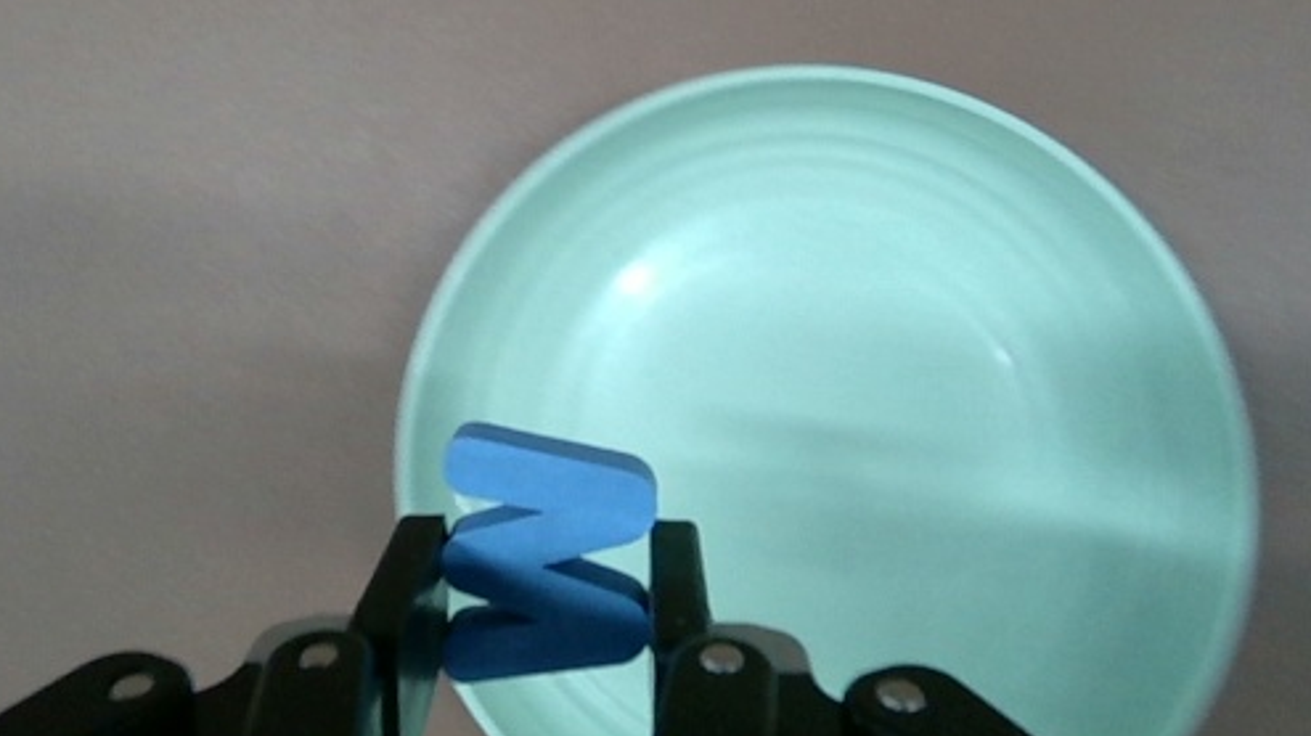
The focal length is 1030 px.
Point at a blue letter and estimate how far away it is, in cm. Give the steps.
Pixel: (544, 554)
Edges: (543, 673), (549, 437)
Apparent size = √((549 - 543)² + (673 - 437)²) = 236 px
True size ≈ 3.4 cm
Depth = focal length × true size / apparent size = 1030 × 3.4 / 236 = 14.8 cm
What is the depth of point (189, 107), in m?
0.300
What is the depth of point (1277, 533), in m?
0.252
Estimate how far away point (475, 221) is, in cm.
28.6
